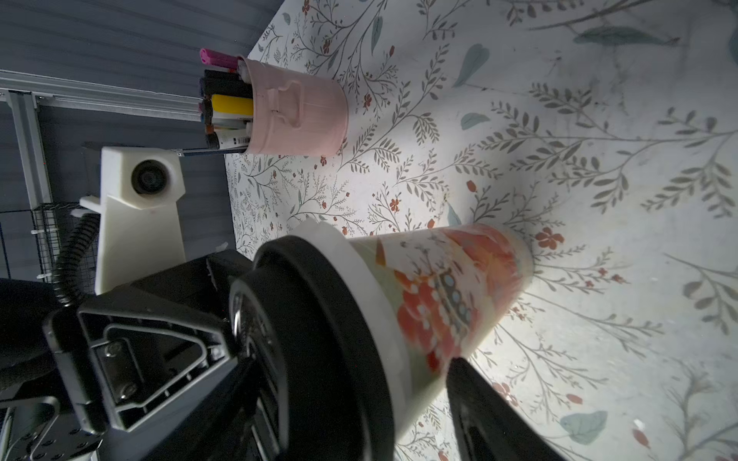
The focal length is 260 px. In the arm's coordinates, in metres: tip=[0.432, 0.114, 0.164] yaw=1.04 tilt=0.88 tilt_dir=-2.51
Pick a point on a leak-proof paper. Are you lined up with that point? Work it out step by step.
Leak-proof paper: pixel (358, 271)
Spot straight below the gripper: (513, 275)
Offset right in the picture ≈ 0.004 m
Offset up in the picture ≈ 0.038 m
Picture right, in the arm's axes = (cos(yaw), sin(yaw)) = (cos(1.04), sin(1.04)) = (0.506, 0.862)
Picture up, in the arm's axes = (-sin(yaw), cos(yaw)) = (-0.862, 0.506)
Move = offset right * picture right + offset up * picture up = 0.004 * (0.506, 0.862) + 0.038 * (-0.862, 0.506) = (-0.031, 0.023) m
Target = tip + move = (0.432, 0.114) + (-0.031, 0.023) = (0.401, 0.137) m
Length of the move = sqrt((-0.031)^2 + 0.023^2) = 0.039 m
Lined up (within 0.02 m)? 0.039 >= 0.02, so no
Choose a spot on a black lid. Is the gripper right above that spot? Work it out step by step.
Black lid: pixel (319, 340)
Spot straight below the gripper: (513, 275)
Offset right in the picture ≈ 0.007 m, ignoring height (the point only appears left of the landing spot because of the viewpoint)
Offset up in the picture ≈ 0.024 m, ignoring height (the point only appears below the landing spot because of the viewpoint)
Picture right, in the arm's axes = (cos(yaw), sin(yaw)) = (cos(1.04), sin(1.04)) = (0.506, 0.862)
Picture up, in the arm's axes = (-sin(yaw), cos(yaw)) = (-0.862, 0.506)
Move = offset right * picture right + offset up * picture up = 0.007 * (0.506, 0.862) + 0.024 * (-0.862, 0.506) = (-0.017, 0.018) m
Target = tip + move = (0.432, 0.114) + (-0.017, 0.018) = (0.415, 0.132) m
Length of the move = sqrt((-0.017)^2 + 0.018^2) = 0.025 m
Lined up (within 0.02 m)? 0.025 >= 0.02, so no
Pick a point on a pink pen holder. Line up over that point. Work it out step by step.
Pink pen holder: pixel (296, 115)
Spot straight below the gripper: (513, 275)
Offset right in the picture ≈ -0.198 m
Offset up in the picture ≈ 0.131 m
Picture right, in the arm's axes = (cos(yaw), sin(yaw)) = (cos(1.04), sin(1.04)) = (0.506, 0.862)
Picture up, in the arm's axes = (-sin(yaw), cos(yaw)) = (-0.862, 0.506)
Move = offset right * picture right + offset up * picture up = -0.198 * (0.506, 0.862) + 0.131 * (-0.862, 0.506) = (-0.213, -0.104) m
Target = tip + move = (0.432, 0.114) + (-0.213, -0.104) = (0.219, 0.010) m
Length of the move = sqrt((-0.213)^2 + (-0.104)^2) = 0.237 m
Lined up already (within 0.02 m)? 0.237 >= 0.02, so no
